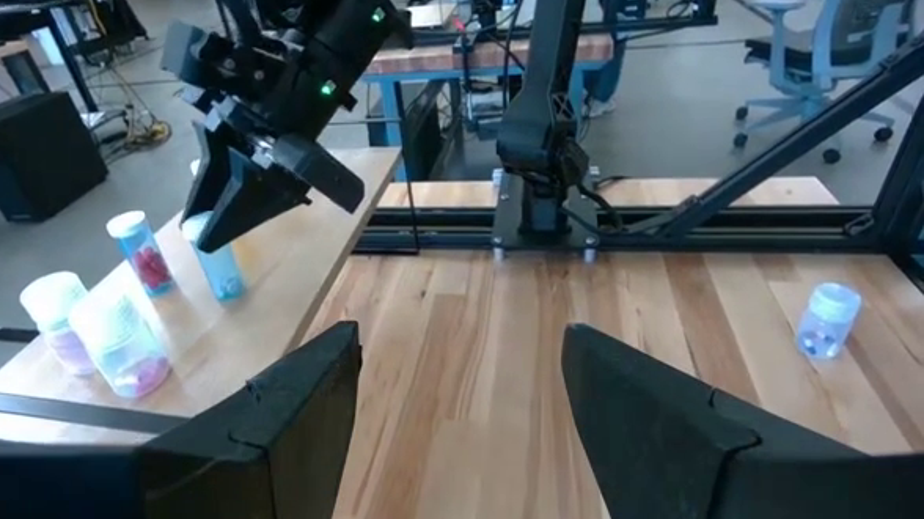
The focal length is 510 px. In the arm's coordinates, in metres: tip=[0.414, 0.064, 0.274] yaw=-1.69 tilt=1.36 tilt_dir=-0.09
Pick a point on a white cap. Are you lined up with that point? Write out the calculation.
White cap: pixel (49, 296)
Spot straight below the gripper: below the image
Gap right in the image ~ -0.247 m
Gap up in the image ~ 0.158 m
Image right, in the arm's axes = (cos(yaw), sin(yaw)) = (cos(-1.69), sin(-1.69)) = (-0.119, -0.993)
Image up, in the arm's axes = (-sin(yaw), cos(yaw)) = (0.993, -0.119)
Move = gap right * image right + gap up * image up = -0.247 * (-0.119, -0.993) + 0.158 * (0.993, -0.119) = (0.186, 0.226) m
Target = tip + move = (0.414, 0.064) + (0.186, 0.226) = (0.600, 0.290) m
Length of the move = sqrt(0.186**2 + 0.226**2) = 0.293 m
Lined up (within 0.02 m)? 0.293 >= 0.02, so no
